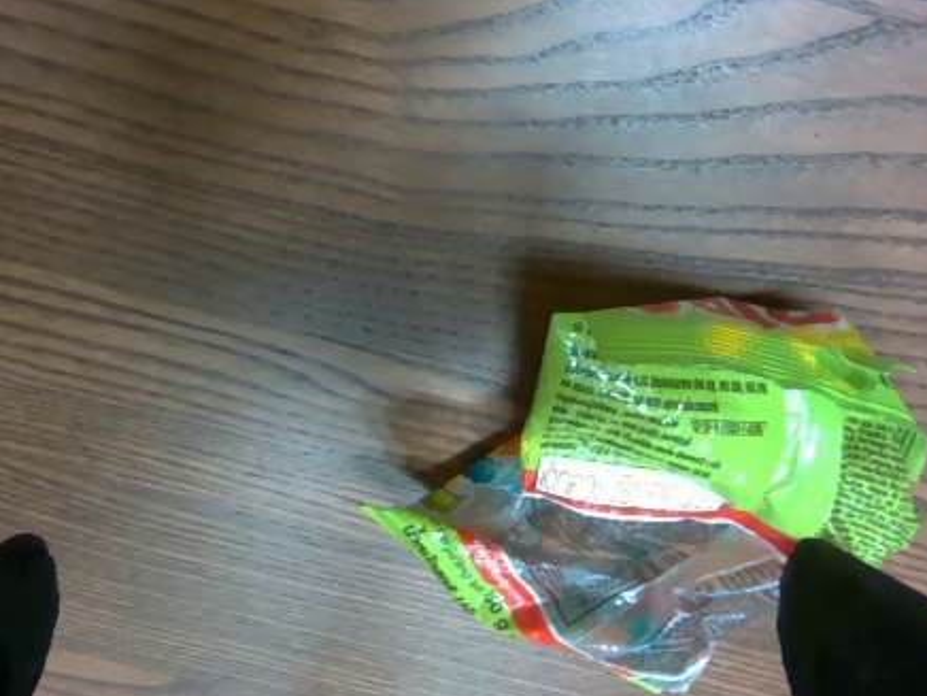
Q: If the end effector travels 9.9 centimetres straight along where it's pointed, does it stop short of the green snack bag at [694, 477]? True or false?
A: False
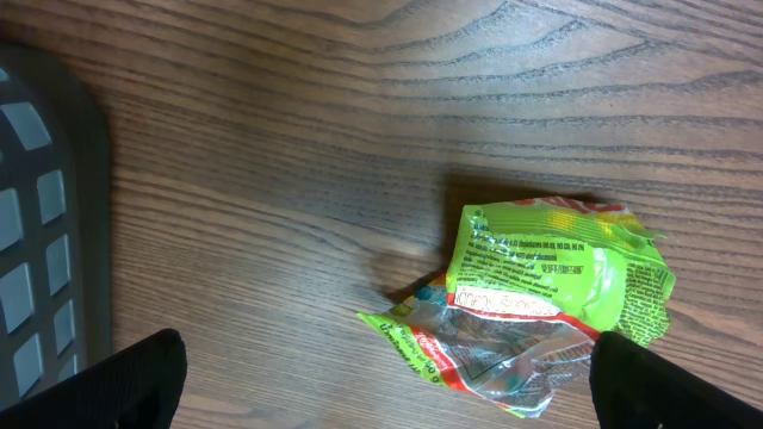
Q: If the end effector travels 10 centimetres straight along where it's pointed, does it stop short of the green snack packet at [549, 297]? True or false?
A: False
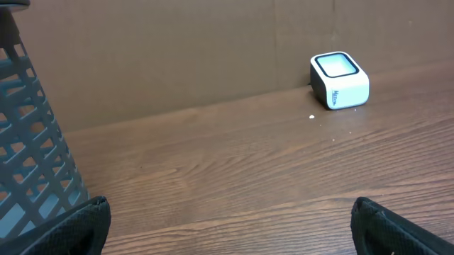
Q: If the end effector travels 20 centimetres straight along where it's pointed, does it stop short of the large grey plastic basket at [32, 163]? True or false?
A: False
